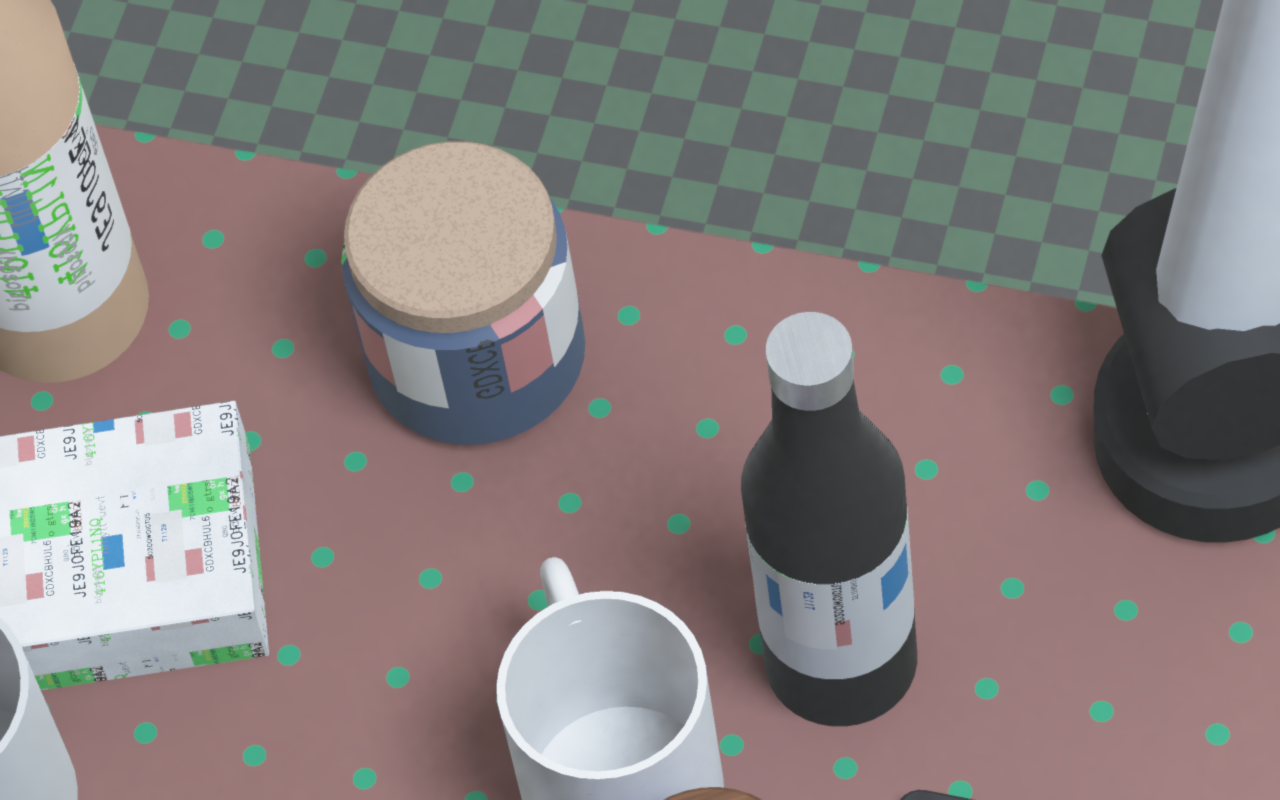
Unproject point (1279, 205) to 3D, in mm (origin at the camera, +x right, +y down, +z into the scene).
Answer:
(228, -69, 1595)

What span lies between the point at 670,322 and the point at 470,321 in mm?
128

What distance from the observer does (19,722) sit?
166.1 centimetres

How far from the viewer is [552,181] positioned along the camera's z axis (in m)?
2.623

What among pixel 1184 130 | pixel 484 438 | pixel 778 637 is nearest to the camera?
pixel 778 637

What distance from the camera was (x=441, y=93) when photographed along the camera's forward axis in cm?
266.3

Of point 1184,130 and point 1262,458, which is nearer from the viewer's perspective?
point 1262,458

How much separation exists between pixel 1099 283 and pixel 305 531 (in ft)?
2.819

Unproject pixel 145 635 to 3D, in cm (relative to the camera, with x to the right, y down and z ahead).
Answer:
(-19.3, 9.2, 174.7)

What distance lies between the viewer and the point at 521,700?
1688 mm

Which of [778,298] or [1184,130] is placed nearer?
[778,298]

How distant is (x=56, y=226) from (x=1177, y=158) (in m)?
0.995

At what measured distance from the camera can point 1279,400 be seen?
1688mm

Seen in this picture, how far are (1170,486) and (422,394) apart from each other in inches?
11.73

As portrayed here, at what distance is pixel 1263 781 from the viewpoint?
1708mm

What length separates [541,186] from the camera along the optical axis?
1.760m

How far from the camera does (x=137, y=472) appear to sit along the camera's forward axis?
177.8cm

